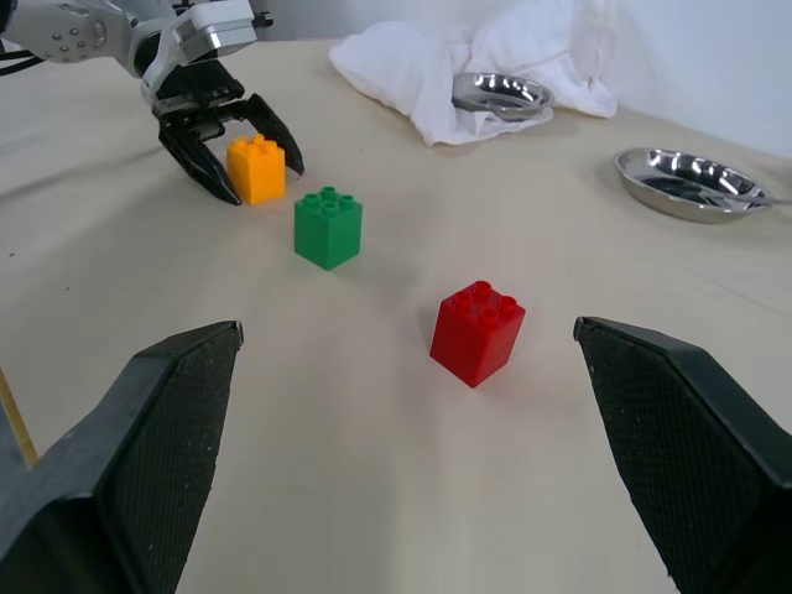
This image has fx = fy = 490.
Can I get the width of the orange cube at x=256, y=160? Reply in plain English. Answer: Somewhere near 42 mm.
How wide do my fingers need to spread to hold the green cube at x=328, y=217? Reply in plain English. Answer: About 42 mm.
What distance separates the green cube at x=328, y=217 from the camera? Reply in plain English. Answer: The depth is 298 mm.
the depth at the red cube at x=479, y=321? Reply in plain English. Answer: Somewhere near 233 mm.
